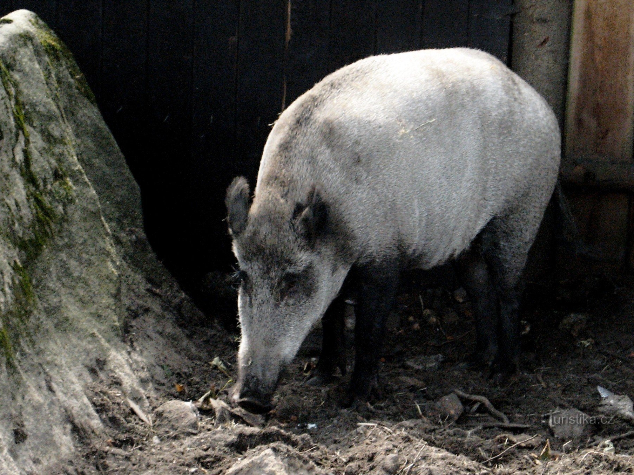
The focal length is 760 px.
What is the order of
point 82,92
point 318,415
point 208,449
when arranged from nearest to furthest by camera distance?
1. point 208,449
2. point 318,415
3. point 82,92

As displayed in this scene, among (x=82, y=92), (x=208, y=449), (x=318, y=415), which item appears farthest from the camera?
(x=82, y=92)

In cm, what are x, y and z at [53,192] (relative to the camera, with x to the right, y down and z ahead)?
(-140, -24, 405)

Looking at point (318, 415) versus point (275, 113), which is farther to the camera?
point (275, 113)

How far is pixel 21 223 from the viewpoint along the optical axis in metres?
3.63

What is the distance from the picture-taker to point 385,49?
568 cm

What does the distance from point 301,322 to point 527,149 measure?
6.51 ft

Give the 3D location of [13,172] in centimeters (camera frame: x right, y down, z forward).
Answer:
(-148, -32, 373)

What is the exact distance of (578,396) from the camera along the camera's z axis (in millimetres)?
4507

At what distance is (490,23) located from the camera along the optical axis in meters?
5.71

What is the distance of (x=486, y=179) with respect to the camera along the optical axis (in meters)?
4.91

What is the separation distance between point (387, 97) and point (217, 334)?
2.01 meters

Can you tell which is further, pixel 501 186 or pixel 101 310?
pixel 501 186

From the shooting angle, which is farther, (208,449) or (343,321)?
(343,321)

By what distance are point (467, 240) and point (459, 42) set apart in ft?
5.43

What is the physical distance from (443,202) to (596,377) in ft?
4.79

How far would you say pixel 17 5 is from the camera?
222 inches

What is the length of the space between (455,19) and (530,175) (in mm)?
1459

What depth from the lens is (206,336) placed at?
516 cm

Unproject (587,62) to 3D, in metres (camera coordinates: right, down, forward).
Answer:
(2.07, -1.33, 5.75)

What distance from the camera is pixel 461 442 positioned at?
3.86 m

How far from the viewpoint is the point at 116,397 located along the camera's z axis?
376cm

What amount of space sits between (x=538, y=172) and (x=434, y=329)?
1.45 m
